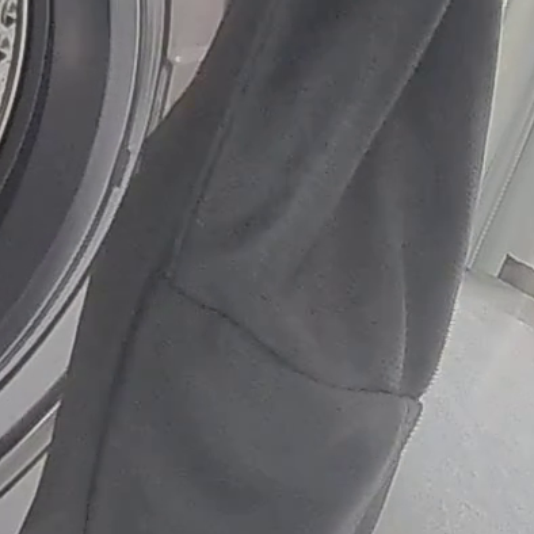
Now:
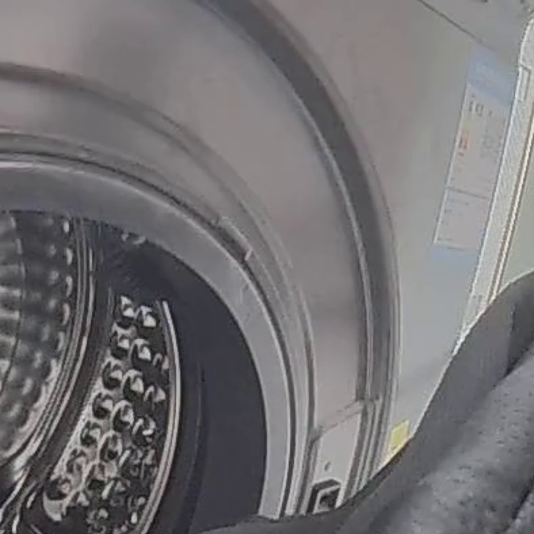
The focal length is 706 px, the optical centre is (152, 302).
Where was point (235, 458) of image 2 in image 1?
[72, 94]
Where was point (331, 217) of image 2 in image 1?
out of view
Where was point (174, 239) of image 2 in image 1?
out of view
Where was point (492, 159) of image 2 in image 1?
out of view
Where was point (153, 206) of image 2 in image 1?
out of view
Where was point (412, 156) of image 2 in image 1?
out of view
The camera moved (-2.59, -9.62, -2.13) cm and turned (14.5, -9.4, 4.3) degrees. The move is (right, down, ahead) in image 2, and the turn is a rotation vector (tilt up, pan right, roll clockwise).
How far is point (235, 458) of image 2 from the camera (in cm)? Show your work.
In image 1: (72, 94)
Lens distortion: too large to triangulate
Depth ~ 34.0 cm
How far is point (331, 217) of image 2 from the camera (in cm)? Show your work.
In image 1: out of view, so can't triangulate
Depth ~ 30.2 cm
